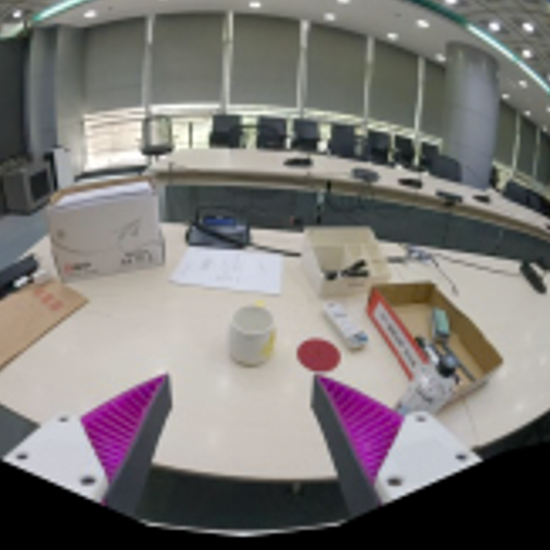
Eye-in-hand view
Next, the distance between the point at <231, 82> and the white table at <187, 399>. Report lengths in feet.
17.3
I want to know how far the white table at <187, 399> is from the camera. Report lengths in feet.
1.5
Is the point at <305, 217> in front of the point at <194, 92>, as seen from the camera?
Yep.
Looking at this photo, what's the depth of the point at <62, 72>, in feet?
9.1
Give me the direct distance from the point at <62, 72> to the point at <89, 119>. Report lengths in feet.
4.2
How far is the point at <173, 38> to the point at <11, 258>, in feet?
14.2
